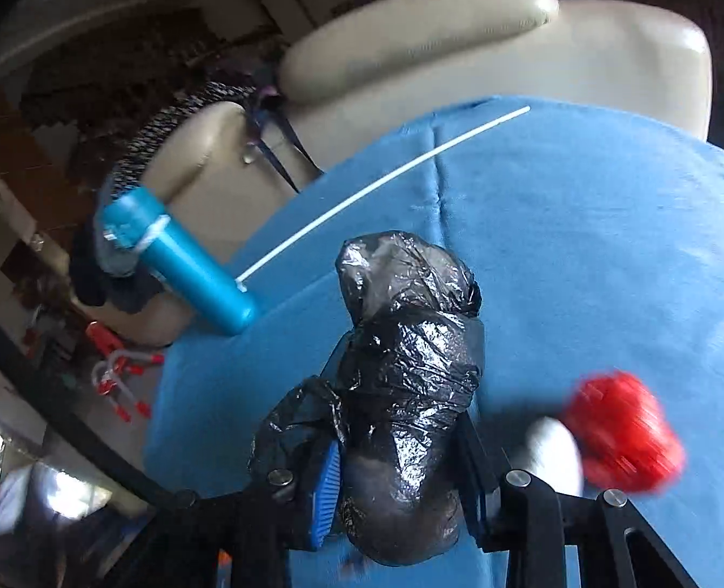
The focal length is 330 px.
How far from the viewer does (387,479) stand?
8.1 cm

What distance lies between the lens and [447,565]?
0.134 m

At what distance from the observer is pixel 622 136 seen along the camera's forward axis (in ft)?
0.904

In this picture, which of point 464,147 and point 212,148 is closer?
point 464,147

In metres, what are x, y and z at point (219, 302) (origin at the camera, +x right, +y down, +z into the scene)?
(-0.169, 0.007, 0.368)

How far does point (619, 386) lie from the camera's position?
0.382 feet

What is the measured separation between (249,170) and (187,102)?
0.978 feet

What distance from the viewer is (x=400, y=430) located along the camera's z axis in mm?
86

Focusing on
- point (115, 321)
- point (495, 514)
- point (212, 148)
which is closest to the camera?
point (495, 514)

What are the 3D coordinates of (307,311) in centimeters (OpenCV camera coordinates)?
(-5.6, 1.7, 33.7)

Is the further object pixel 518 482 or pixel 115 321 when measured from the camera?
pixel 115 321

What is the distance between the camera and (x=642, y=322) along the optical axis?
16.2 cm

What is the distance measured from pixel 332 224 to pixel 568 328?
0.311 m

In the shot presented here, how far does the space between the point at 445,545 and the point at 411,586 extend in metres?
0.105

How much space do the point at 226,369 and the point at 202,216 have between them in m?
0.580

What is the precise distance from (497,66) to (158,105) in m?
3.056

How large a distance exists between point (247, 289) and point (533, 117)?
1.511 ft

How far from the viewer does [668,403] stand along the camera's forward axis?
0.123m

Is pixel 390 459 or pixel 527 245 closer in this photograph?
pixel 390 459

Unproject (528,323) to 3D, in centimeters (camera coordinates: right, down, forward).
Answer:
(11.5, 1.9, 20.9)

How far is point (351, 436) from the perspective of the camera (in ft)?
0.299

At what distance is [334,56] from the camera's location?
18.16 inches

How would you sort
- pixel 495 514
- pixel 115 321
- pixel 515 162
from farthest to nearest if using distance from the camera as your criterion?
pixel 115 321 → pixel 515 162 → pixel 495 514
